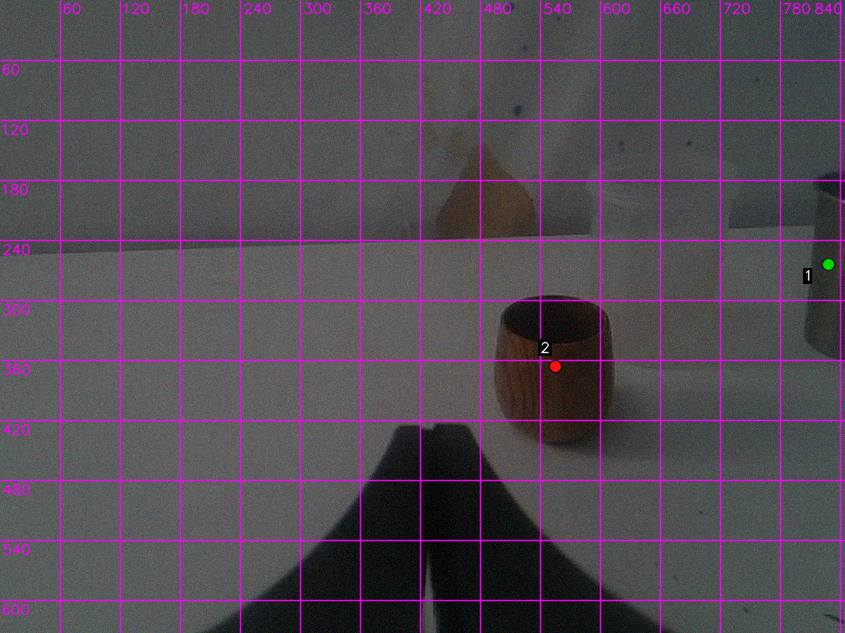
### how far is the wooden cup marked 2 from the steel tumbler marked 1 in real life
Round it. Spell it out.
Nine inches

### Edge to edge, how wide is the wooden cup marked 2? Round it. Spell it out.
Three inches

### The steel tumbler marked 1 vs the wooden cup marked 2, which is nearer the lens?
The wooden cup

